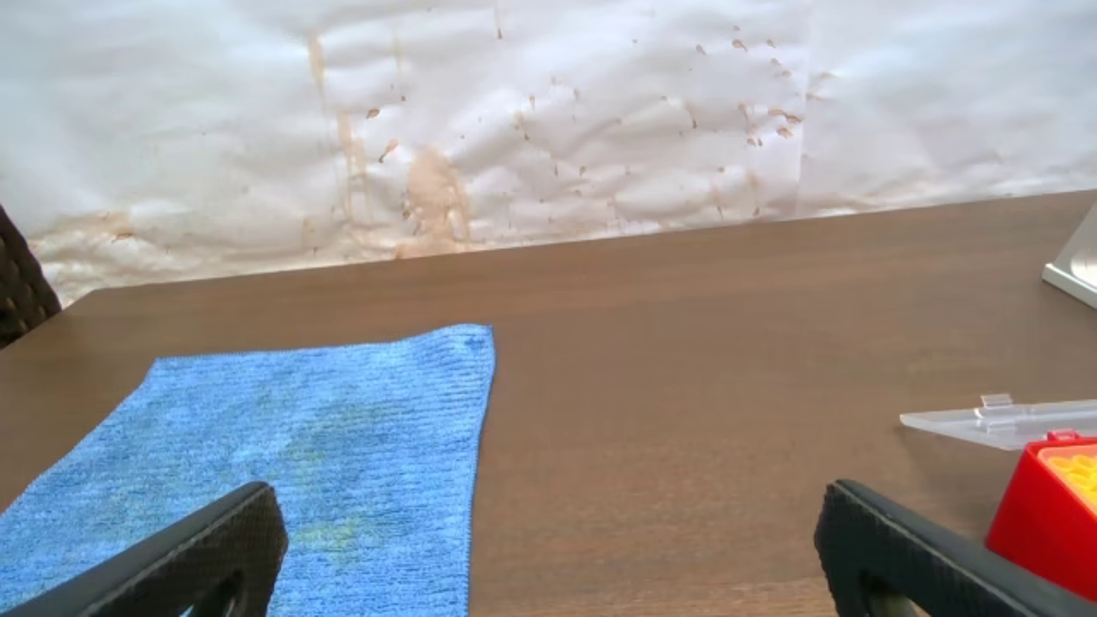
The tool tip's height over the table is 16.6 cm.
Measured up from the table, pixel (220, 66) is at 21.3 cm.
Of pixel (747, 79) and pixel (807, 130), pixel (807, 130) is lower.
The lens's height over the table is 24.5 cm.
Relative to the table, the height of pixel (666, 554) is 0.0 cm.
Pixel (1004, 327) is 0.0 cm above the table.
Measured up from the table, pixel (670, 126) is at 11.1 cm.
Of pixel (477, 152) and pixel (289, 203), pixel (289, 203) is lower.
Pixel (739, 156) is 7.4 cm above the table.
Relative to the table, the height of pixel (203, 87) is 19.6 cm.
